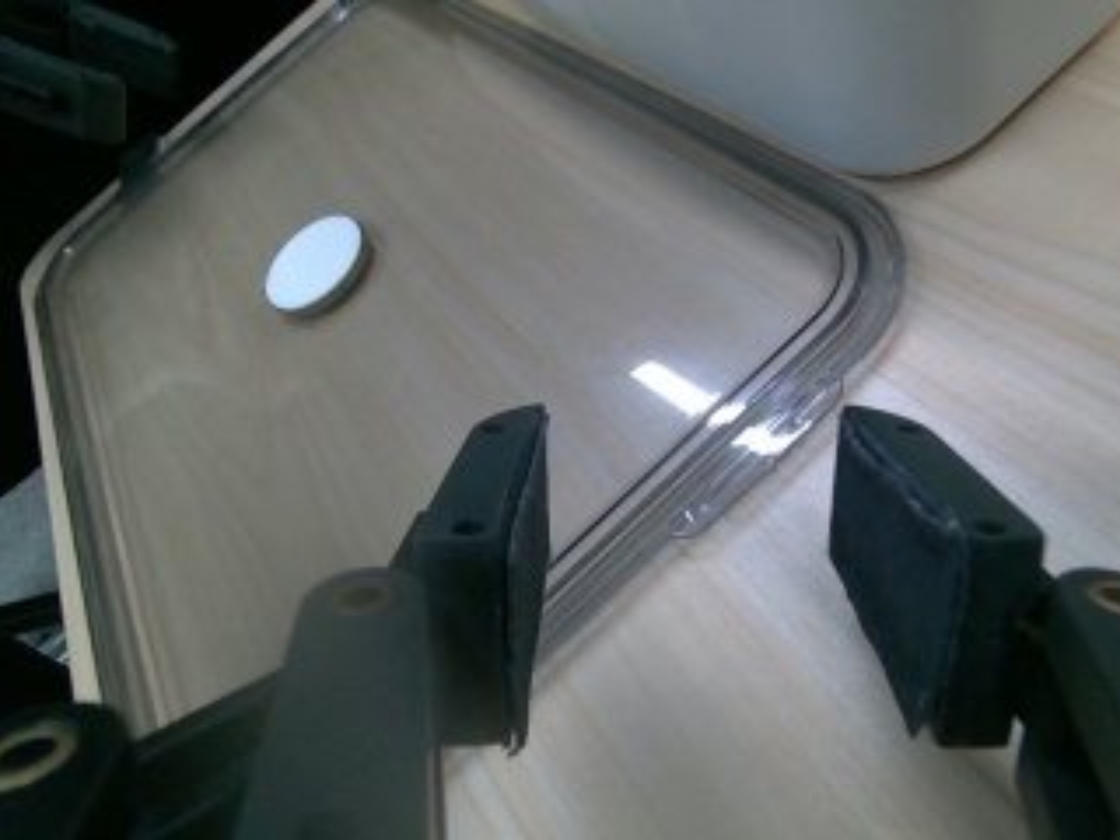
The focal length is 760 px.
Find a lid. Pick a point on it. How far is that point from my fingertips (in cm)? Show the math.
Where the fingertips would meet: pixel (685, 461), depth ~ 11.2 cm
Lid: pixel (617, 271), depth ~ 18.3 cm
Ahead = object depth - fingertip depth = 18.3 - 11.2 = 7.1 cm
Right of the fingertips ~ -1.1 cm
Down from the fingertips ~ -4.2 cm
Distance = sqrt(ahead**2 + right**2 + down**2) = sqrt(7.1**2 + (-1.1)**2 + (-4.2)**2) = 8.3 cm
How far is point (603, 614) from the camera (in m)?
0.143
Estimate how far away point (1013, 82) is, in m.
0.149
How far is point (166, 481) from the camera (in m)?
0.215
